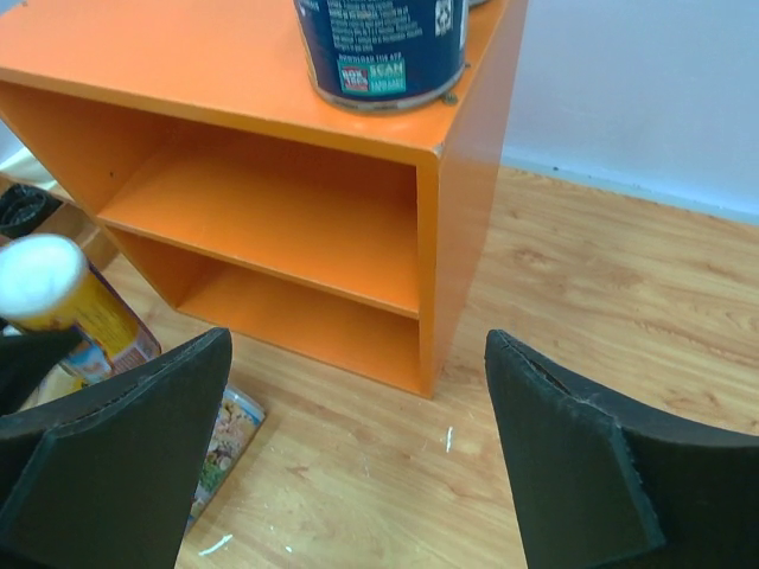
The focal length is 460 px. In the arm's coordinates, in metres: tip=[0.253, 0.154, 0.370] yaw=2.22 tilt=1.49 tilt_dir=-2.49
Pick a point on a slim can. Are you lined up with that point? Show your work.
Slim can: at (225, 433)
Spot straight below the gripper: (400, 519)
Error right in the picture ≈ -0.164 m
Error up in the picture ≈ 0.070 m
Picture right, in the arm's axes = (cos(yaw), sin(yaw)) = (cos(2.22), sin(2.22)) = (-0.605, 0.797)
Picture up, in the arm's axes = (-sin(yaw), cos(yaw)) = (-0.797, -0.605)
Move = error right · picture right + error up · picture up = -0.164 · (-0.605, 0.797) + 0.070 · (-0.797, -0.605) = (0.043, -0.173) m
Goal = tip + move = (0.253, 0.154) + (0.043, -0.173) = (0.296, -0.019) m
Distance to move = √(0.043² + (-0.173)²) = 0.178 m
Lined up (within 0.02 m)? 0.178 ≥ 0.02, so no
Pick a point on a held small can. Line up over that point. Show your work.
Held small can: at (53, 291)
Spot straight below the gripper: (400, 519)
Error right in the picture ≈ -0.216 m
Error up in the picture ≈ 0.100 m
Picture right, in the arm's axes = (cos(yaw), sin(yaw)) = (cos(2.22), sin(2.22)) = (-0.605, 0.797)
Picture up, in the arm's axes = (-sin(yaw), cos(yaw)) = (-0.797, -0.605)
Move = error right · picture right + error up · picture up = -0.216 · (-0.605, 0.797) + 0.100 · (-0.797, -0.605) = (0.051, -0.233) m
Goal = tip + move = (0.253, 0.154) + (0.051, -0.233) = (0.304, -0.079) m
Distance to move = √(0.051² + (-0.233)²) = 0.239 m
Already lined up (within 0.02 m)? 0.239 ≥ 0.02, so no
